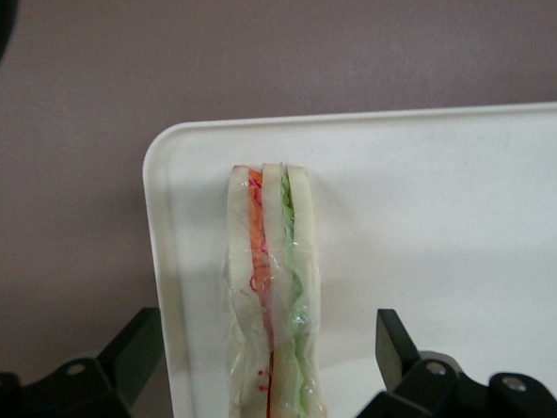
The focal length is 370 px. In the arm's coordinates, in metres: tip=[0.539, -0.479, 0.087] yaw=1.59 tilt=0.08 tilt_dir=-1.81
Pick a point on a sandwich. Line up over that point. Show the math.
Sandwich: at (274, 286)
Where the gripper would land: (280, 285)
Gap right in the image: about -0.004 m
Gap up in the image: about -0.001 m
Image right, in the arm's axes = (cos(yaw), sin(yaw)) = (cos(1.59), sin(1.59)) = (-0.019, 1.000)
Image up, in the arm's axes = (-sin(yaw), cos(yaw)) = (-1.000, -0.019)
Move = gap right * image right + gap up * image up = -0.004 * (-0.019, 1.000) + (-0.001) * (-1.000, -0.019) = (0.001, -0.004) m
Target = tip + move = (0.539, -0.479) + (0.001, -0.004) = (0.540, -0.483) m
Distance to move = sqrt(0.001^2 + (-0.004)^2) = 0.004 m
Lined up to begin with (within 0.02 m)? 0.004 < 0.02, so yes
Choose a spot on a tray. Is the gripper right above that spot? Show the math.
Tray: at (466, 231)
Where the gripper would land: (280, 285)
Gap right in the image: about 0.115 m
Gap up in the image: about 0.018 m
Image right, in the arm's axes = (cos(yaw), sin(yaw)) = (cos(1.59), sin(1.59)) = (-0.019, 1.000)
Image up, in the arm's axes = (-sin(yaw), cos(yaw)) = (-1.000, -0.019)
Move = gap right * image right + gap up * image up = 0.115 * (-0.019, 1.000) + 0.018 * (-1.000, -0.019) = (-0.020, 0.115) m
Target = tip + move = (0.539, -0.479) + (-0.020, 0.115) = (0.519, -0.364) m
Distance to move = sqrt((-0.020)^2 + 0.115^2) = 0.117 m
Lined up (within 0.02 m)? 0.117 >= 0.02, so no
